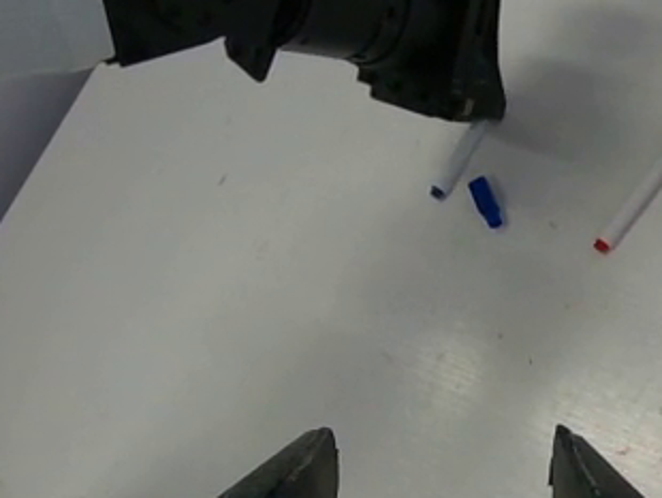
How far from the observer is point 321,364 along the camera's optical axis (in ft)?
1.82

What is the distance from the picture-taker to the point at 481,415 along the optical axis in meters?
0.48

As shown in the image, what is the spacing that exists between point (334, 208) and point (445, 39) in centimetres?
18.7

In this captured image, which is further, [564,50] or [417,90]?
[564,50]

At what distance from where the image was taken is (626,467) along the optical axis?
42.0 cm

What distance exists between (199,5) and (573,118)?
0.27m

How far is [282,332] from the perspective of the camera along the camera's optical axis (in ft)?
1.92

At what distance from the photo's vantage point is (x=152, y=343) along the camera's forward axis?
645 mm

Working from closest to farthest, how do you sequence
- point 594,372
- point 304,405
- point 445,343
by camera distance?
1. point 594,372
2. point 445,343
3. point 304,405

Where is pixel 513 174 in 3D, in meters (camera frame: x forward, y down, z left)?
(0.538, -0.048, -0.118)

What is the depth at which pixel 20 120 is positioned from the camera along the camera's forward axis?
84.7 cm

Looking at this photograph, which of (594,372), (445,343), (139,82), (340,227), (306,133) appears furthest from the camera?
(139,82)

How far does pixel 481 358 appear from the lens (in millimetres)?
495

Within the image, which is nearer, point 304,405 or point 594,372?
point 594,372

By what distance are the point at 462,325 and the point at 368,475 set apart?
0.353 feet

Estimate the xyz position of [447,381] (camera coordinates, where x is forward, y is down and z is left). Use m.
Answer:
(0.500, 0.080, -0.070)

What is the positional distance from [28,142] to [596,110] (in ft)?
1.83

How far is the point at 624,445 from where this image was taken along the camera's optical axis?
0.42 metres

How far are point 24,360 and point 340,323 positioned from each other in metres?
0.30

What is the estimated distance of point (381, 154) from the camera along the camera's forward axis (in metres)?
0.60

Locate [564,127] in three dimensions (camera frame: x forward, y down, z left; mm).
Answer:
(533, -78, -150)

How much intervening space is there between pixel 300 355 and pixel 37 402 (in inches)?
9.51

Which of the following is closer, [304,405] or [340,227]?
[304,405]
